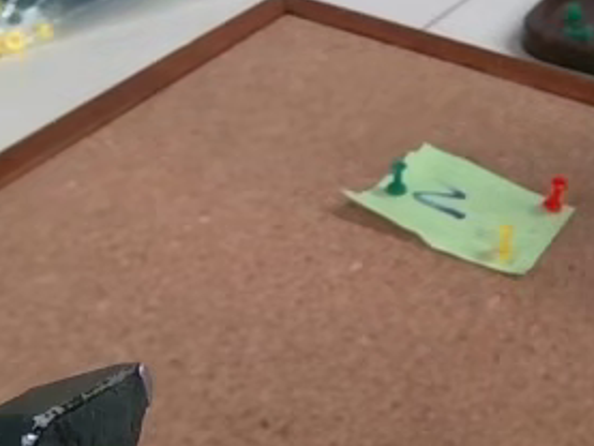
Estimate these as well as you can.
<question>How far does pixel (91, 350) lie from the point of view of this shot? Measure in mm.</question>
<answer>Looks like 264 millimetres.</answer>
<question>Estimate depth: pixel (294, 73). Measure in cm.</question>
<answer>Roughly 41.1 centimetres.</answer>
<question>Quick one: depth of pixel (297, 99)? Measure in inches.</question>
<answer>15.4 inches.</answer>
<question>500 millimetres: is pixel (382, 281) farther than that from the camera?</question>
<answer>No</answer>
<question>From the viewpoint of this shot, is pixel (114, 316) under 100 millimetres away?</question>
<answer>No</answer>
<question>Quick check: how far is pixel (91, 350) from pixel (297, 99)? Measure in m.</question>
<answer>0.171 metres or so.</answer>
